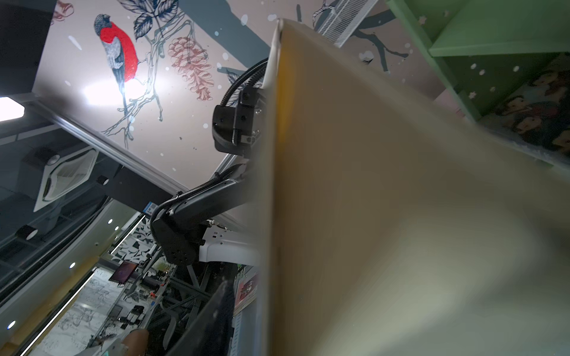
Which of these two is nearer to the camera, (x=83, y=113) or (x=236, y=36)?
(x=236, y=36)

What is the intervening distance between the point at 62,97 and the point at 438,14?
0.945m

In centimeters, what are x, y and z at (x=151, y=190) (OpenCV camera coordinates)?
(-56.0, 6.2, 84.6)

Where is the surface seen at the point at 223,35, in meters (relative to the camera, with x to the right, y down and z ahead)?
(-0.171, -0.369, 0.567)

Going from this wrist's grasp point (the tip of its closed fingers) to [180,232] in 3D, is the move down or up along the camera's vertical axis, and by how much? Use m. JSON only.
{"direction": "down", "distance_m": 0.057}

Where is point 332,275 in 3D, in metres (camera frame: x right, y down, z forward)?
(0.017, 0.033, 0.071)

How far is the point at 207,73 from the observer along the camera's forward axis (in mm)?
605

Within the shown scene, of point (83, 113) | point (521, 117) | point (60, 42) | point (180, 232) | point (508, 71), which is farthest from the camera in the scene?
point (83, 113)

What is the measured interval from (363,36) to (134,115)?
73.8 centimetres

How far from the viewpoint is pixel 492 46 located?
0.534 feet

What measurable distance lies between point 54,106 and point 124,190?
32.1cm

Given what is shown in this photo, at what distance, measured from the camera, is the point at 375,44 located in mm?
580

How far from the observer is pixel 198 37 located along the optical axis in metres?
0.566

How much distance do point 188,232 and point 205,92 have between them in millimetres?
417

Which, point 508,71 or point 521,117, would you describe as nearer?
point 521,117

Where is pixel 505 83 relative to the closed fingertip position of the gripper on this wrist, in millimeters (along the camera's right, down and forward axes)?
(292, -163, 169)

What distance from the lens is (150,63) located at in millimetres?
591

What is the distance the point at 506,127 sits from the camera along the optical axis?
0.242 m

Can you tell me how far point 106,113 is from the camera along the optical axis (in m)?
0.643

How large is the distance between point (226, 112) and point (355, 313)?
0.302 m

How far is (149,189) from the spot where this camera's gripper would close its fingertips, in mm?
937

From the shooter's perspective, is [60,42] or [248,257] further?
[60,42]

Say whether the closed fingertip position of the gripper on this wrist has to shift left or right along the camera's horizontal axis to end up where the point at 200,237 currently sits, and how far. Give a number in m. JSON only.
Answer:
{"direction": "left", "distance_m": 0.178}

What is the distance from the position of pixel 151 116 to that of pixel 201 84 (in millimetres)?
197

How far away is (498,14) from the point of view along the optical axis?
0.177m

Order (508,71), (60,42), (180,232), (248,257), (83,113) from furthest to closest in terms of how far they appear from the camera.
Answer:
1. (83,113)
2. (60,42)
3. (248,257)
4. (180,232)
5. (508,71)

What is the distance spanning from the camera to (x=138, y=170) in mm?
696
